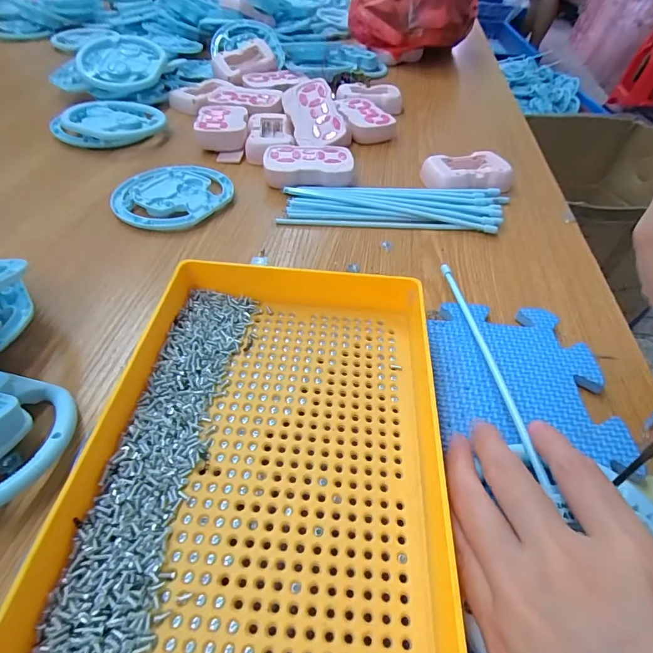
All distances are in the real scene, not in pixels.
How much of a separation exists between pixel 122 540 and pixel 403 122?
0.54 m

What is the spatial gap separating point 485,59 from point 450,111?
26.9cm

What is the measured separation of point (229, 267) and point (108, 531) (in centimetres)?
14.9

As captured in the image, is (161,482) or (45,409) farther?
(45,409)

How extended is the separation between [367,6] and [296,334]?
66.5cm

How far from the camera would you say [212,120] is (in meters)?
0.45

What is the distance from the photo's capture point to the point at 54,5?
0.71 m

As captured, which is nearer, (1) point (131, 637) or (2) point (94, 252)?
(1) point (131, 637)

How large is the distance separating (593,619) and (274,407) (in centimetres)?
14.7

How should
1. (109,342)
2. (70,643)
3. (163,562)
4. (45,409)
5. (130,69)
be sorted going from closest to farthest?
(70,643)
(163,562)
(45,409)
(109,342)
(130,69)

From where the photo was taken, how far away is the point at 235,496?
0.18 m

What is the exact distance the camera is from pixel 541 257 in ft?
1.14

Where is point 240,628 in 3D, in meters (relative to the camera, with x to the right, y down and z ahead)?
(-0.031, 0.111, 0.149)

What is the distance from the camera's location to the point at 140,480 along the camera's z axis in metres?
0.18

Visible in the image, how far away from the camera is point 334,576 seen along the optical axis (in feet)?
0.53

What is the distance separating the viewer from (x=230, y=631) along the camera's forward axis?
0.15 metres

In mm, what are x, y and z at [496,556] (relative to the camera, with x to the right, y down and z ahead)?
(61, 82, 145)

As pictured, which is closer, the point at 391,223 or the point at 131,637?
the point at 131,637

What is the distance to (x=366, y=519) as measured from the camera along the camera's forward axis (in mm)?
177

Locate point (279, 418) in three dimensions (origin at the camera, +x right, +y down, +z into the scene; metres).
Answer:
(-0.024, 0.047, 0.208)

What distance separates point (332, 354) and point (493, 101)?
59.4cm

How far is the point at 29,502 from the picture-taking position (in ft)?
0.64

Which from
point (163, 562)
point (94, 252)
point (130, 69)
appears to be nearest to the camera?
point (163, 562)
